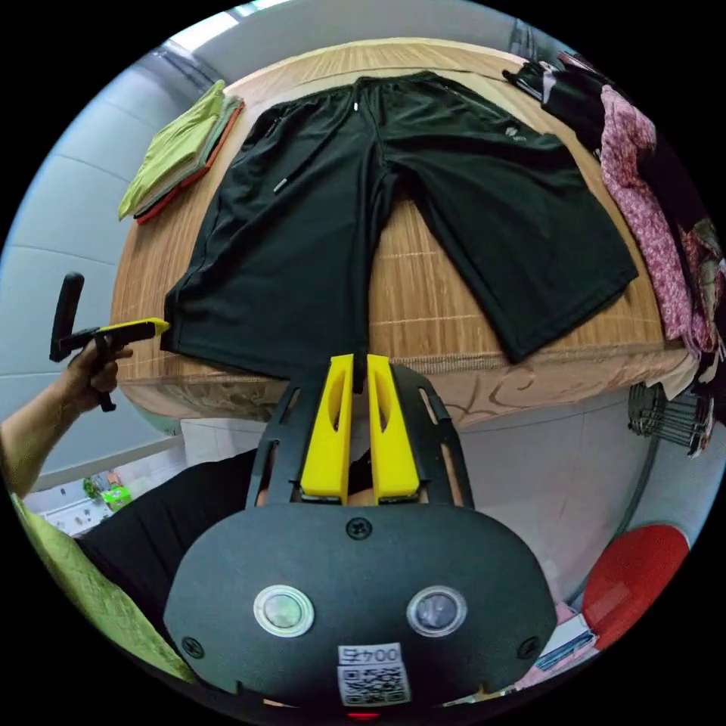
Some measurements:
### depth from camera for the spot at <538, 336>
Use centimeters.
Its depth is about 15.0 centimeters.

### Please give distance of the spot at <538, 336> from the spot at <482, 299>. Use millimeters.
Roughly 62 millimeters in a straight line.

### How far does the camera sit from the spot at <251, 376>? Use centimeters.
19.6 centimeters from the camera.

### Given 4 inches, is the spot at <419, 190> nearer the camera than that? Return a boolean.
False

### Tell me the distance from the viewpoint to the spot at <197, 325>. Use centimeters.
Somewhere near 20.5 centimeters.

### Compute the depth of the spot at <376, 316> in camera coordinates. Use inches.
It's roughly 7.0 inches from the lens.

